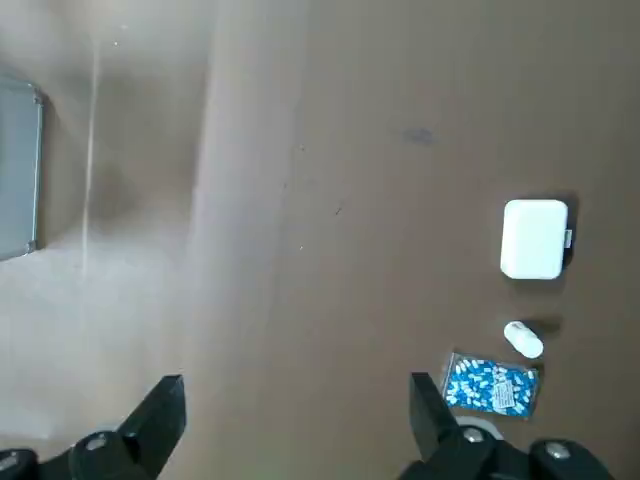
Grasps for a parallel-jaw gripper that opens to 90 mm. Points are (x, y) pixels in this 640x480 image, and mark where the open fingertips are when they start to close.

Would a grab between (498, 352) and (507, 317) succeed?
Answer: No

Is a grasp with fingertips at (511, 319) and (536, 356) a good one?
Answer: Yes

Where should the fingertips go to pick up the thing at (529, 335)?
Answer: [[508, 350], [536, 326]]

